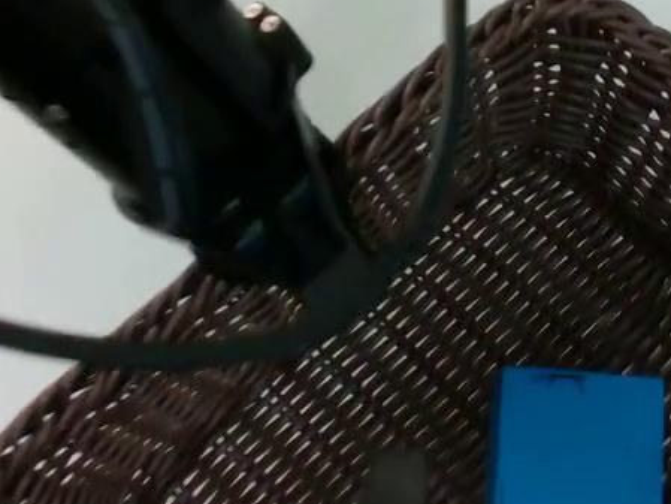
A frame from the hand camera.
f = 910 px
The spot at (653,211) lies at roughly 0.40 m from the camera.
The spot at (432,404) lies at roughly 0.40 m from the camera.
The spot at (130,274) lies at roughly 0.44 m from the camera.
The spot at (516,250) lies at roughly 0.42 m from the camera.
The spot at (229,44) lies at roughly 0.25 m from the camera.
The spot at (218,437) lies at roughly 0.39 m from the camera.
